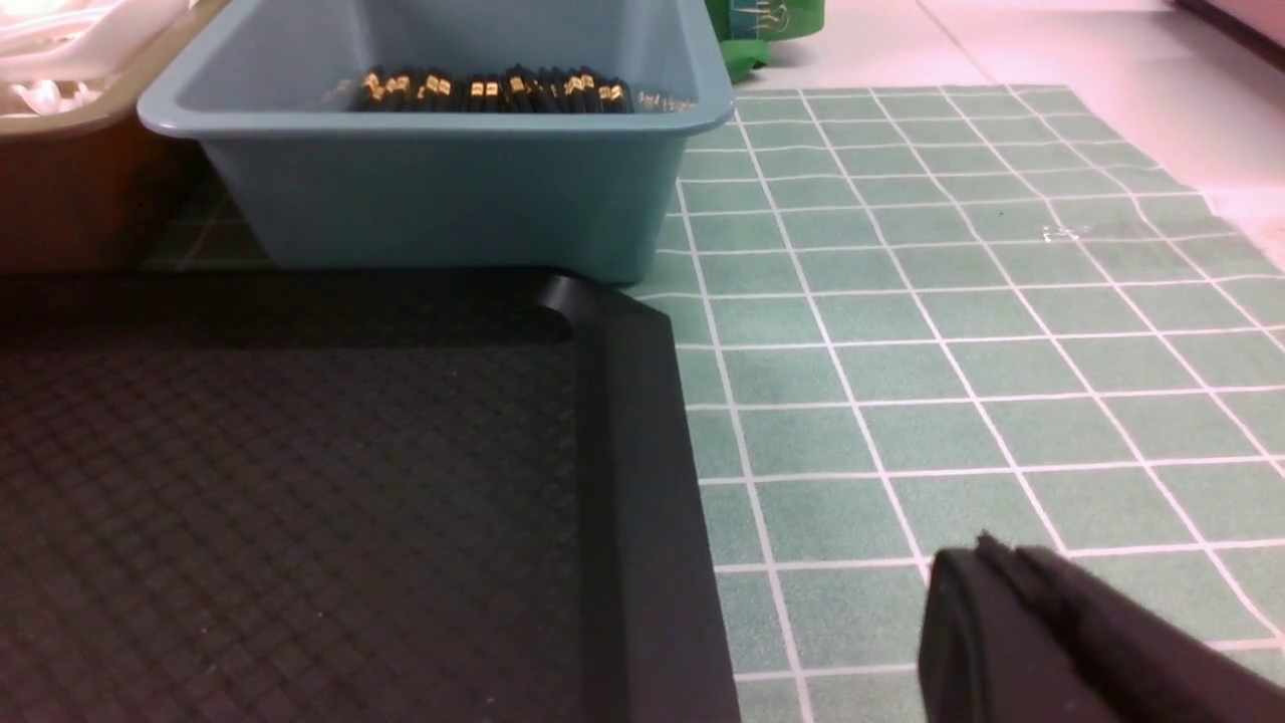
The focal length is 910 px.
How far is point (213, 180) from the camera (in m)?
0.492
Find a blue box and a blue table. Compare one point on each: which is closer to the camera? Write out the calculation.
Blue box: at (452, 191), depth ~ 37.3 cm
Blue table: at (954, 331), depth ~ 41.1 cm
Depths: 37.3 < 41.1
Closer: blue box
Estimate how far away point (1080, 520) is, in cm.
32.2
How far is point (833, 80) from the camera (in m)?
0.658
